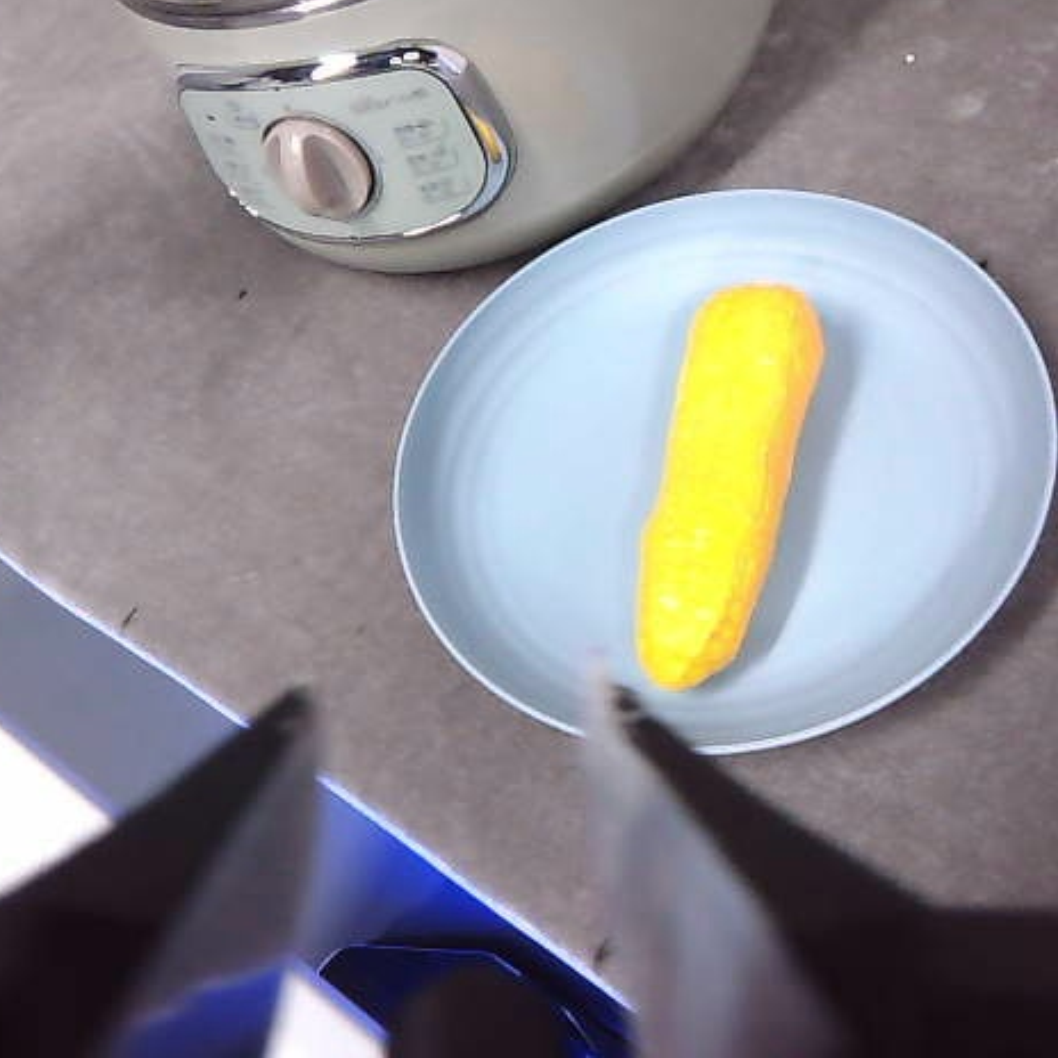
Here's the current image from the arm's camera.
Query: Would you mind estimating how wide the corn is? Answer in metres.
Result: Roughly 0.036 metres.
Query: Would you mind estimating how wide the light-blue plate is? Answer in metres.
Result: Roughly 0.198 metres.
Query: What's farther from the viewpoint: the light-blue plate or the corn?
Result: The light-blue plate, I'd say.
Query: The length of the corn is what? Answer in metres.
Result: I'd put the corn at 0.126 metres.
